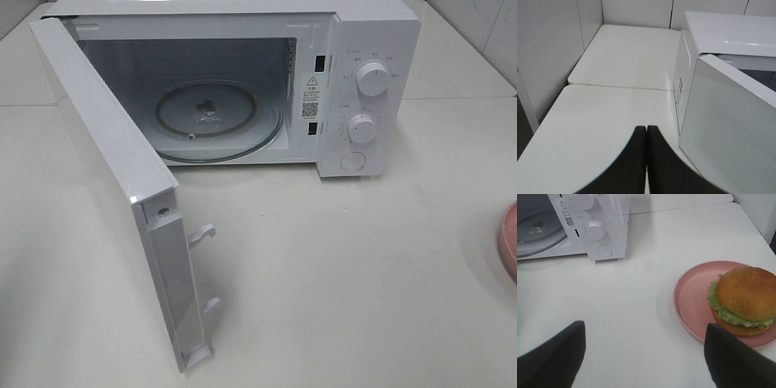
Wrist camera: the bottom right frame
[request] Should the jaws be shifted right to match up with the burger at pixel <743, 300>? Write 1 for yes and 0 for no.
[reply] 1
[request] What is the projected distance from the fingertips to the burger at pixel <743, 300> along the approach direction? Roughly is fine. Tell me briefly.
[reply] 8 inches more.
